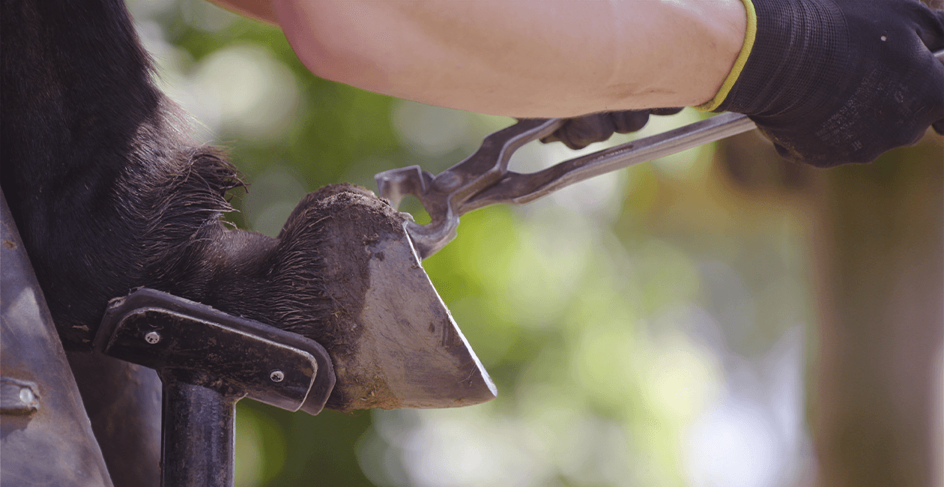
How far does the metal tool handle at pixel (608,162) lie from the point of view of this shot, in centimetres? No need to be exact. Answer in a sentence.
The camera is separated from the metal tool handle at pixel (608,162) by 75 cm.
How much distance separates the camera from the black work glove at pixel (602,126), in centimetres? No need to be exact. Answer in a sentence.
The distance between the camera and the black work glove at pixel (602,126) comes out to 78 cm.
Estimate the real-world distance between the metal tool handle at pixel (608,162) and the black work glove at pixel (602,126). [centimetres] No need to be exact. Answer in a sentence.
The actual distance between the metal tool handle at pixel (608,162) and the black work glove at pixel (602,126) is close to 4 cm.
